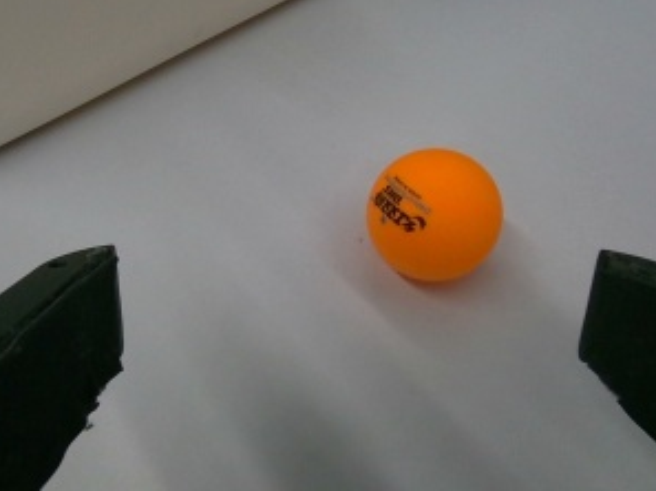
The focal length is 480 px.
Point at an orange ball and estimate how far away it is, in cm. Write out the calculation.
Position in the image: (434, 202)
Endpoints: (367, 214), (502, 214)
Apparent size = 502 − 367 = 135 px
Physical size ≈ 3.8 cm
Depth = focal length × physical size / apparent size = 480 × 3.8 / 135 = 13.5 cm
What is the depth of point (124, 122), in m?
0.209
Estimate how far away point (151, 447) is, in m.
0.131
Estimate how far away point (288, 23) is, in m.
0.246
